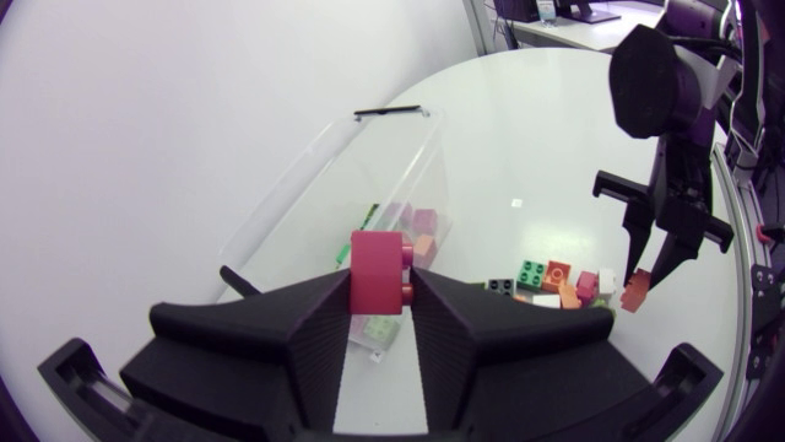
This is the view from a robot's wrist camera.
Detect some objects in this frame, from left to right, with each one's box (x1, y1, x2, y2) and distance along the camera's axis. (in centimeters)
- clear plastic container: [220, 109, 451, 292]; 45.1 cm
- pink toy brick: [350, 231, 413, 314]; 9.8 cm
- green toy brick: [363, 316, 399, 346]; 29.0 cm
- pink toy brick: [383, 203, 413, 228]; 27.8 cm
- pink toy brick: [412, 209, 438, 236]; 32.6 cm
- pink toy brick: [413, 235, 437, 269]; 34.3 cm
- green toy brick: [516, 260, 546, 291]; 28.8 cm
- white toy brick: [532, 295, 561, 308]; 25.3 cm
- pink toy brick: [576, 271, 597, 306]; 23.6 cm
- white toy brick: [597, 268, 617, 301]; 21.9 cm

